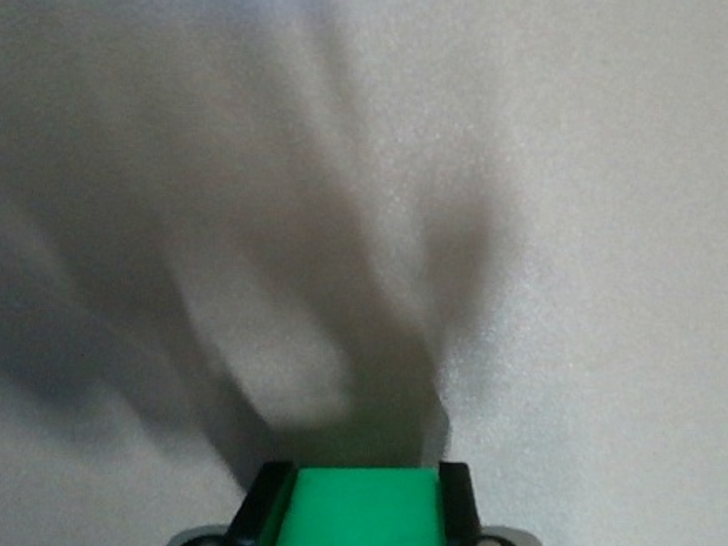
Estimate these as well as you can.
depth of the spot at pixel <528, 448>
0.156 metres
Depth to the spot at pixel <255, 2>, please.
0.122 metres
Looking at this photo, is the spot at pixel <697, 403> or the spot at pixel <97, 145> farther from where the picture was taken?
The spot at pixel <697, 403>
Not the pixel distance, the real one: how far is the spot at pixel <467, 137> from the spot at pixel <2, 530>?
0.141 metres
